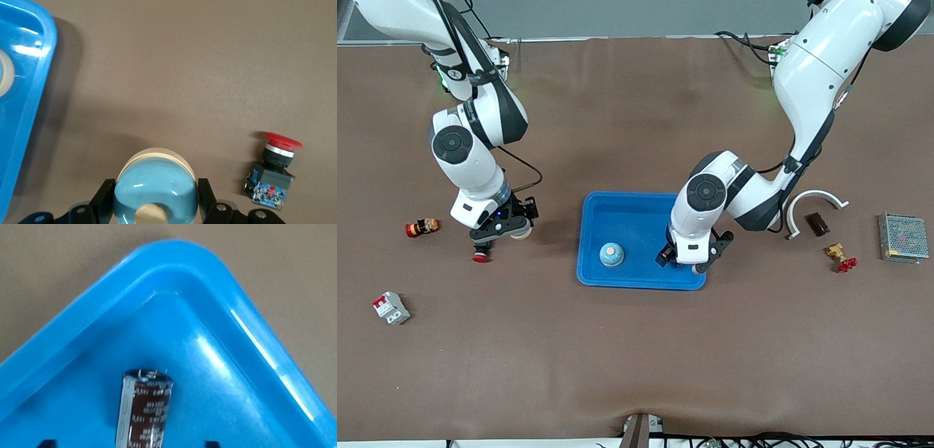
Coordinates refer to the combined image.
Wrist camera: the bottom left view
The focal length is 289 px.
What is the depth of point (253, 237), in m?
0.172
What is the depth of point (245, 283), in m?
0.178
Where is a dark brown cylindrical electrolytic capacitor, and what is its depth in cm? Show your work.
Pixel: (144, 413)
Edges: (120, 410), (166, 416)
Size in pixels = √((166 - 120)² + (416 - 410)²) = 46 px
Actual size ≈ 2.7 cm
Distance = focal length · actual size / size in pixels = 289 · 2.7 / 46 = 17.0 cm
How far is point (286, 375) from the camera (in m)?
0.157
